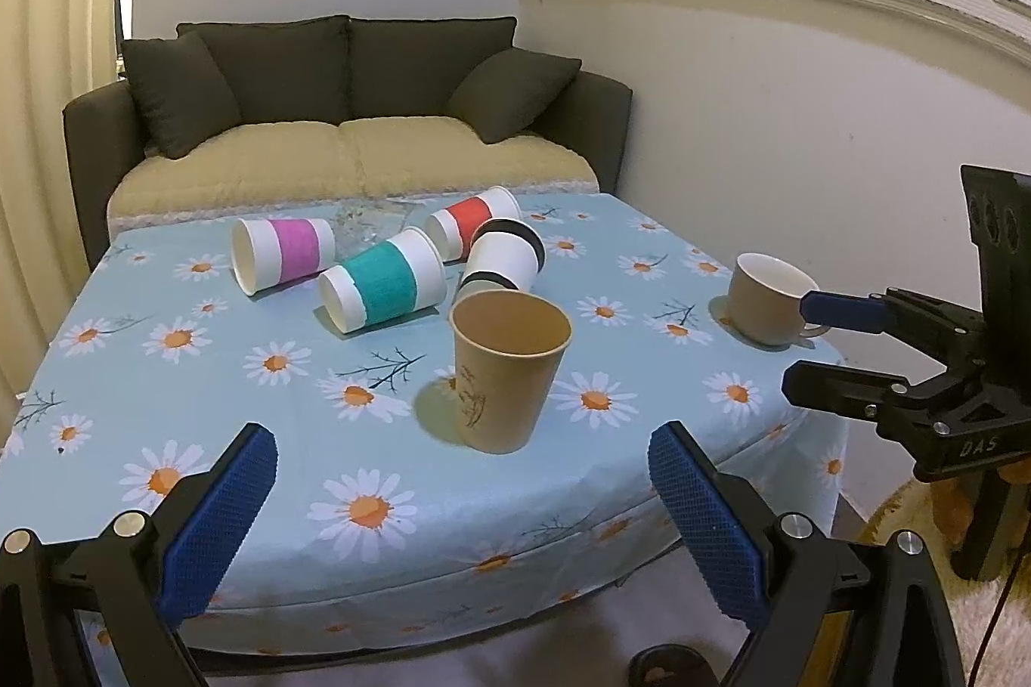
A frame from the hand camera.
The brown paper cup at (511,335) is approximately 5.7 centimeters in width.
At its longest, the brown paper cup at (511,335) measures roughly 9.9 centimeters.
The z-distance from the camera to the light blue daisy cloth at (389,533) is 23.1 centimeters.
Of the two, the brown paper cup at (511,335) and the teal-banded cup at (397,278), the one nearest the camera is the brown paper cup.
